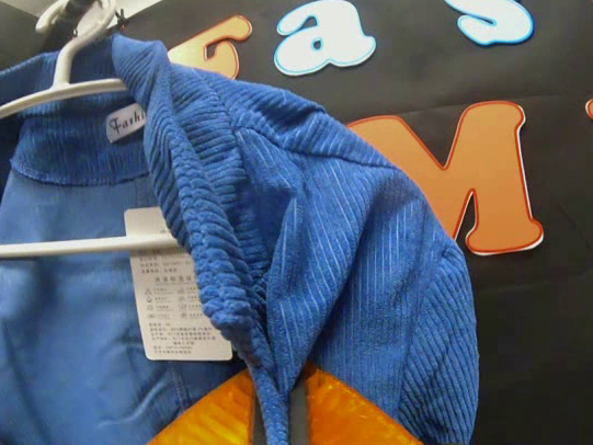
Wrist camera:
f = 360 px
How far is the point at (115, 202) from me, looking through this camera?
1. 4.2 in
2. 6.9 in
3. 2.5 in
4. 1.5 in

2.

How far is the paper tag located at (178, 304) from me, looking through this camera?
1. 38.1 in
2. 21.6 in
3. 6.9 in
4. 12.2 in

3.

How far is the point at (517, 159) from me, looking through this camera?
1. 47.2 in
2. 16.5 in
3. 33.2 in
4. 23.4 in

4.

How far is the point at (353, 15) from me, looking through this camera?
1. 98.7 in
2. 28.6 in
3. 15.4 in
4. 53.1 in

2.

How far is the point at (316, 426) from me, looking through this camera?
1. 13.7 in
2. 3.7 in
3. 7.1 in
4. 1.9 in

2.

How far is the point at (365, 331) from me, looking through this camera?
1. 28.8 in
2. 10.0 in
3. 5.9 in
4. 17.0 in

3.

